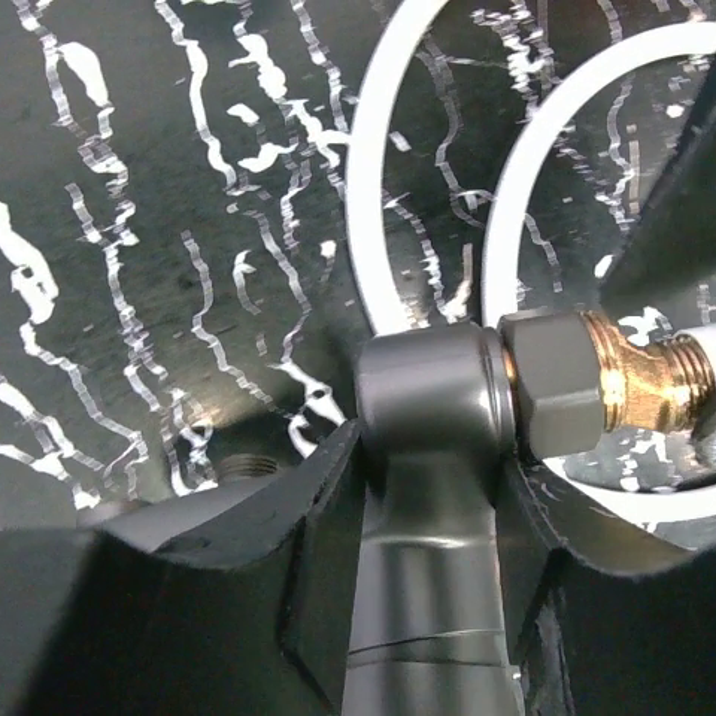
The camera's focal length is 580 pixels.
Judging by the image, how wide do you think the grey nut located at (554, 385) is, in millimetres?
15 mm
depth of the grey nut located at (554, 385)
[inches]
4.1 in
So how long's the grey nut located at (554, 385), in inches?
1.1 in
